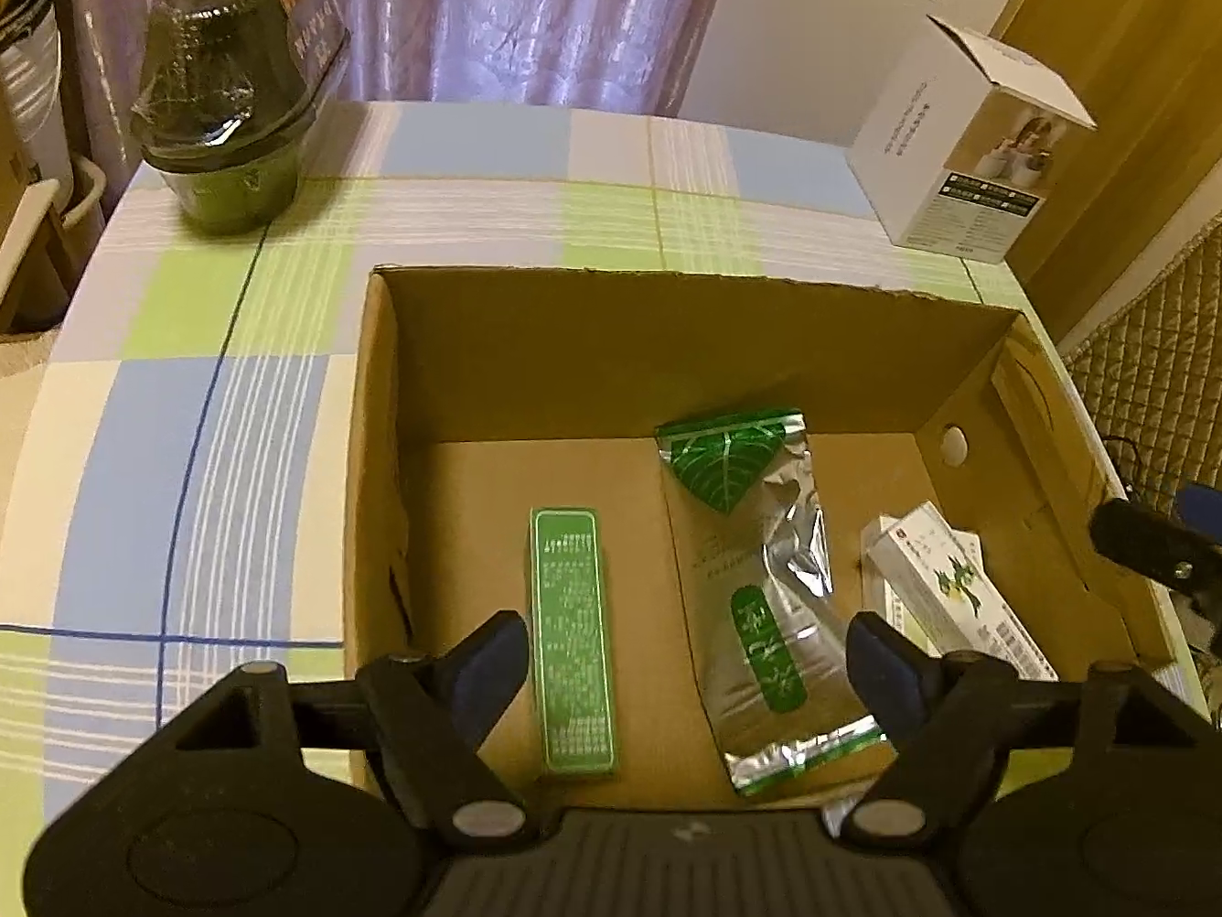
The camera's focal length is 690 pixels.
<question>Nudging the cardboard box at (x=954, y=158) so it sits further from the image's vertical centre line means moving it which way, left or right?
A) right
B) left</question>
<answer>A</answer>
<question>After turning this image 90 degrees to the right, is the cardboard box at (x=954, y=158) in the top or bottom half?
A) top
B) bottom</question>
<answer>B</answer>
